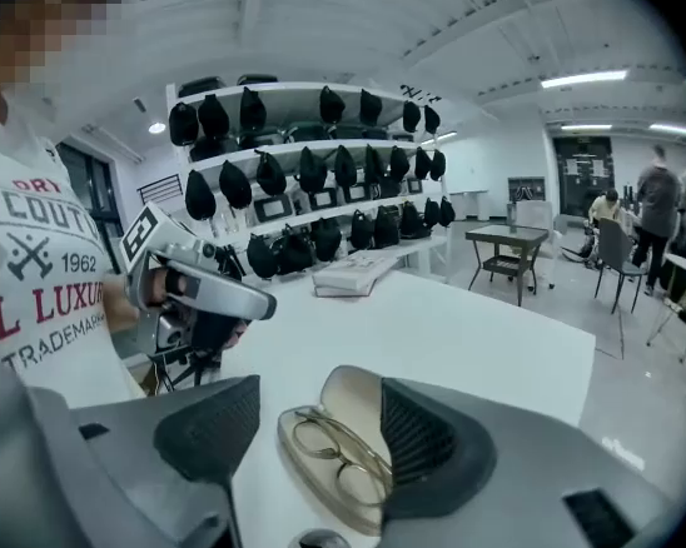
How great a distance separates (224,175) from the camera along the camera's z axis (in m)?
0.746

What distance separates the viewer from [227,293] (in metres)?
0.139

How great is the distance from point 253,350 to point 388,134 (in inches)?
73.99

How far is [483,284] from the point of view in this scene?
191.1cm

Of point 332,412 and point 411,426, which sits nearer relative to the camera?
point 411,426

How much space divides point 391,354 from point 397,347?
22 millimetres

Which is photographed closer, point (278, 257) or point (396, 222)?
point (278, 257)

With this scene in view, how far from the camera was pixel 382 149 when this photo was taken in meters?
1.208

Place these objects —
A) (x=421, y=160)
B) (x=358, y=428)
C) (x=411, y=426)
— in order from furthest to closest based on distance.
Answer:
(x=421, y=160)
(x=358, y=428)
(x=411, y=426)

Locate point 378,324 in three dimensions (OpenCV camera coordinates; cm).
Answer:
(7.8, 10.9, 40.1)

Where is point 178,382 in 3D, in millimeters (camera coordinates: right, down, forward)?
(-1245, 833, 1003)

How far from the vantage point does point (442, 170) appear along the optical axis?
1.440 metres

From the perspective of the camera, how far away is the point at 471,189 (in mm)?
4016

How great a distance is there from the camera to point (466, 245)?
3233 mm

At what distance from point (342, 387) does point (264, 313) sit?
0.147m

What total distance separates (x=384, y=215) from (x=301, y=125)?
2.711ft

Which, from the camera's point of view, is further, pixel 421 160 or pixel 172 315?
pixel 421 160

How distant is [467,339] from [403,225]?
1223mm

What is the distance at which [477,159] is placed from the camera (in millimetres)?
3588

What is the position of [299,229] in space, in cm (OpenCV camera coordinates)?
(-24.3, -25.5, 104.5)

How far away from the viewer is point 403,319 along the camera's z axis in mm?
404

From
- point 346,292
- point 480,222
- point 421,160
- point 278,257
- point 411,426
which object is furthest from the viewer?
point 480,222

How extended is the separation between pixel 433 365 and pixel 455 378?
39 mm
